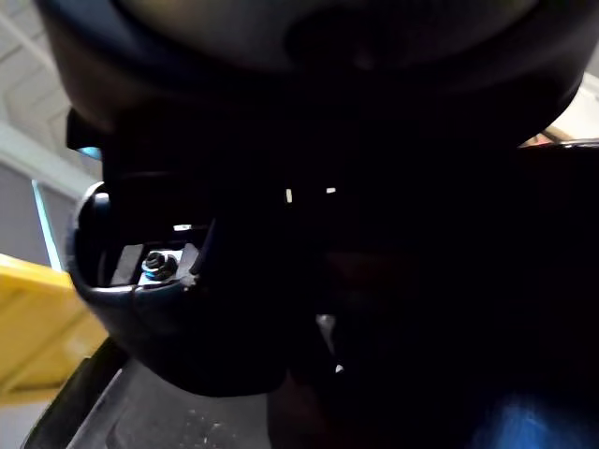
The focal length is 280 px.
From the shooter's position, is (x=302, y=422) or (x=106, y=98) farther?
(x=302, y=422)

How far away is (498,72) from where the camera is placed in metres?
0.043

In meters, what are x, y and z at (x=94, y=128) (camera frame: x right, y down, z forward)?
(-0.037, -0.018, 0.050)

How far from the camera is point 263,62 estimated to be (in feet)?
0.133

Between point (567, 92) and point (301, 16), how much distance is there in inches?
1.88

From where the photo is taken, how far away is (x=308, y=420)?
0.231ft

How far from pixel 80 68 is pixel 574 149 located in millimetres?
94

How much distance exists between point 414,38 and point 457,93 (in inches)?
0.46

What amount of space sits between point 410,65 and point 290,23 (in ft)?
0.060

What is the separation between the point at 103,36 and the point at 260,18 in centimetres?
2.1

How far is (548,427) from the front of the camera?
55 millimetres

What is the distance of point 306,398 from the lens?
0.231ft

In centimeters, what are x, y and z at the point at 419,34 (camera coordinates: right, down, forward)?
(1.6, -2.6, 3.8)

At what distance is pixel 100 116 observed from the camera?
0.046m

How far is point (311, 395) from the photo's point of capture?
70 mm

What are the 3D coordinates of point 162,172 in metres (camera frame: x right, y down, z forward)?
(-0.026, -0.010, 0.052)

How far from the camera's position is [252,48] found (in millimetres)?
39

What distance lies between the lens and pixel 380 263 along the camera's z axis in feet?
0.217

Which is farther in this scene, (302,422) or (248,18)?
(302,422)

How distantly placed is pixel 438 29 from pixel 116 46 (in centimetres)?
4.3
